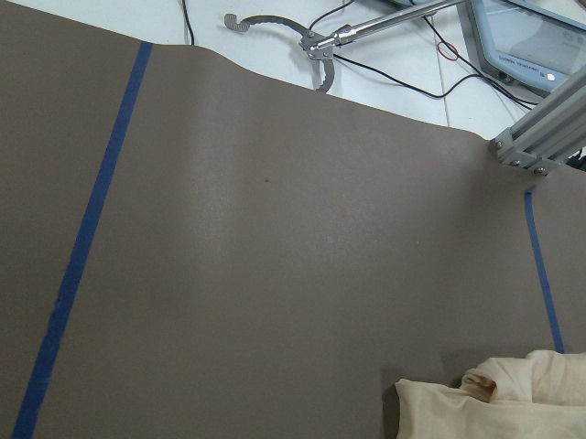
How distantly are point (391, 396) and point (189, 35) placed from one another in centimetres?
47.8

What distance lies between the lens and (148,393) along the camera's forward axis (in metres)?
0.258

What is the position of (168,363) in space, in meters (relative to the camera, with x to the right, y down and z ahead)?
(-0.079, 0.089, 0.269)

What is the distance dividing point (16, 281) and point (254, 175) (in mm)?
181

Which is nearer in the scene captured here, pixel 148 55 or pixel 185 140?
pixel 185 140

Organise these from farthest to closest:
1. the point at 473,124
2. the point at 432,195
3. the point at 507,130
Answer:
the point at 473,124, the point at 507,130, the point at 432,195

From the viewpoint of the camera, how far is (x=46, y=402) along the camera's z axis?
239 millimetres

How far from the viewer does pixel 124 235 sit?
0.972ft

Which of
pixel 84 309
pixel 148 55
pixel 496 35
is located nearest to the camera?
pixel 84 309

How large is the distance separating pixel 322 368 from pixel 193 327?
0.094 m

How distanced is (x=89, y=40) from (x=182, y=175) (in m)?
0.148

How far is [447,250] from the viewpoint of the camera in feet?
1.257

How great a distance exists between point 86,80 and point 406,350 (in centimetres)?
33.1

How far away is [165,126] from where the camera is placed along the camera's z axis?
1.133 feet

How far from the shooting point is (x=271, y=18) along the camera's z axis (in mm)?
584

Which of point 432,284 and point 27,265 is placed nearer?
point 27,265

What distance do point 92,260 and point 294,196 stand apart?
160mm

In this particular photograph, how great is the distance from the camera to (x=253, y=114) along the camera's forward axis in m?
0.380

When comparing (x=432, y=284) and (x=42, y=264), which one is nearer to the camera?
(x=42, y=264)

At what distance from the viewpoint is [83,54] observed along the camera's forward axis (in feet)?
1.150

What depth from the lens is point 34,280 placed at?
0.871 feet

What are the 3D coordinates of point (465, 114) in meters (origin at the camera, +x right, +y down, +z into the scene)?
(0.264, -0.165, 0.653)

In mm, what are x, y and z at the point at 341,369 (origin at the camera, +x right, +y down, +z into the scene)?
(34, 105, 303)
